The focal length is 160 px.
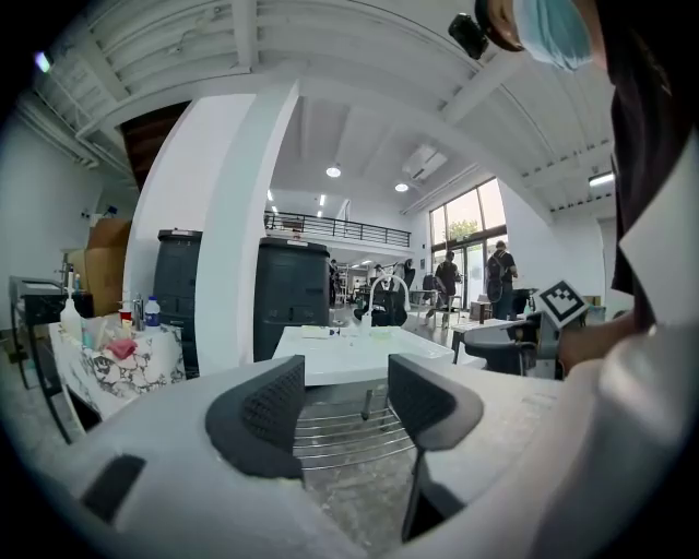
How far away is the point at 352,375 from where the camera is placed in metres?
0.474

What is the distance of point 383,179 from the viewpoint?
5.991 m

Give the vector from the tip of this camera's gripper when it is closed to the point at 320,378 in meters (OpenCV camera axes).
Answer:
(-0.095, 0.249, 0.331)

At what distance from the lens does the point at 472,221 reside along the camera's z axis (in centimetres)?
464.1

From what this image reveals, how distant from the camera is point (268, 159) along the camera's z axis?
737 mm

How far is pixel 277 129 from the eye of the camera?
2.414 ft

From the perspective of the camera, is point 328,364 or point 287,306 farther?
point 287,306

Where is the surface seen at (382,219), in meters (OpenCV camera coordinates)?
(1.459, -2.513, 7.003)

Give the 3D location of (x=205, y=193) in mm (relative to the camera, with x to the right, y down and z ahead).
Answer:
(-1528, -883, 1312)

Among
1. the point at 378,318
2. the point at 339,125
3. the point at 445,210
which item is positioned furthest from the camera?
the point at 445,210

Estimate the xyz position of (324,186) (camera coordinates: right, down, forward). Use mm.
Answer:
(-962, -3519, 5897)

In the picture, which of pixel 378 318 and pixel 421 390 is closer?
pixel 421 390

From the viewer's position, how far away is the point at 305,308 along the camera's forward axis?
3.477 feet

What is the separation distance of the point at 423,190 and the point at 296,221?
16.992 feet

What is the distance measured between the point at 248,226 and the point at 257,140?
489 mm

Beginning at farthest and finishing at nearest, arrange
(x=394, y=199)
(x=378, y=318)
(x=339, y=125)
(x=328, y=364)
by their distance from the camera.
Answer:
(x=394, y=199) → (x=339, y=125) → (x=378, y=318) → (x=328, y=364)

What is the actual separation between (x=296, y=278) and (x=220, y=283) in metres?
0.491

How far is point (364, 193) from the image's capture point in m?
6.508

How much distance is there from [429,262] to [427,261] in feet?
0.356

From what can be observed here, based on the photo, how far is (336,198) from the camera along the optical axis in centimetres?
634.3

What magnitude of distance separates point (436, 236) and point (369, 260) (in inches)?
120.43

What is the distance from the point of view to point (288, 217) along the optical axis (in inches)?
233.24

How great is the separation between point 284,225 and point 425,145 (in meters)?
5.505

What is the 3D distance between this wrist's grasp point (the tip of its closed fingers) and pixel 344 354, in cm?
56.9

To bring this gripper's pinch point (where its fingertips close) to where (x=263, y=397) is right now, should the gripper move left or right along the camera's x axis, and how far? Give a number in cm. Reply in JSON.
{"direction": "left", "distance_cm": 4.4}

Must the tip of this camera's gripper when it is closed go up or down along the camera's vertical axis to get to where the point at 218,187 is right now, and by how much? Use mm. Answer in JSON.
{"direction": "up", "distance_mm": 473}
